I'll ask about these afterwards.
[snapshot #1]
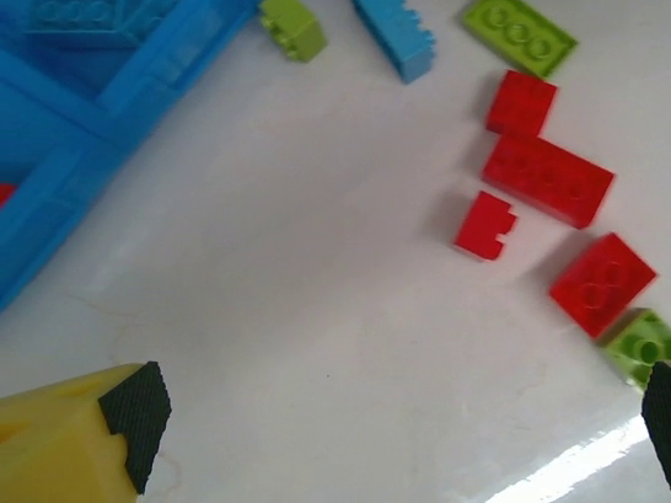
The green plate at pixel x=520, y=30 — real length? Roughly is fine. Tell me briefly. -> Maybe 63 mm.
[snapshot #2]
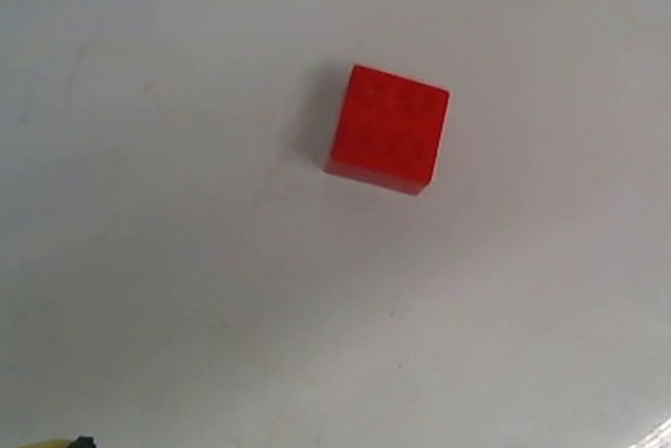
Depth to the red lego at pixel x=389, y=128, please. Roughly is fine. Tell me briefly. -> It's about 216 mm away.
